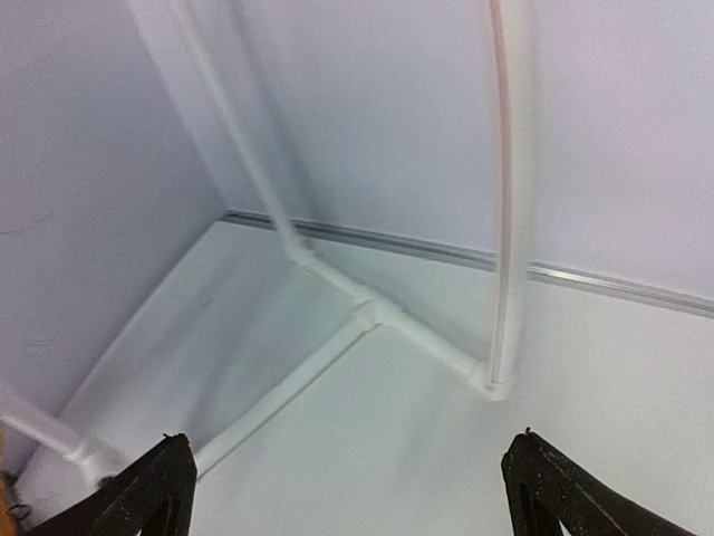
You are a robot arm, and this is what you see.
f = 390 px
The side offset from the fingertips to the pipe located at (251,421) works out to 0.13 m left.
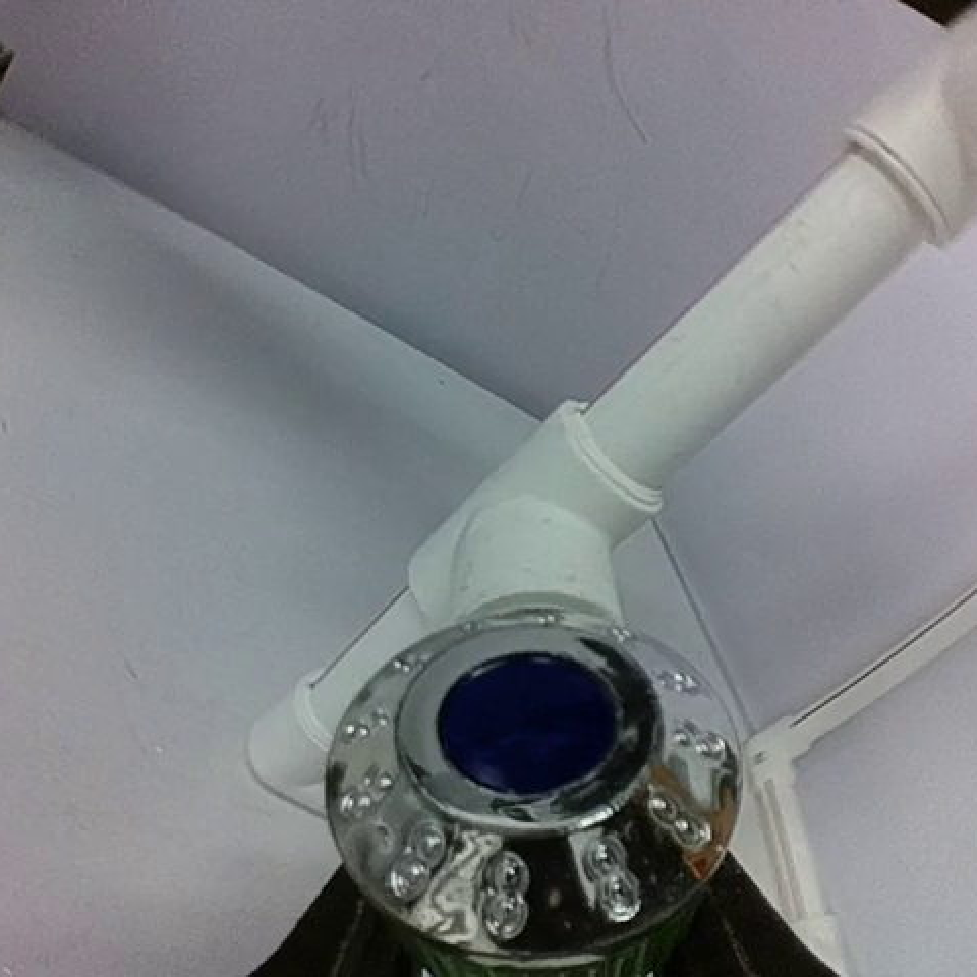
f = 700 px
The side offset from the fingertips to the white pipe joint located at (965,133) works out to 0.08 m right.
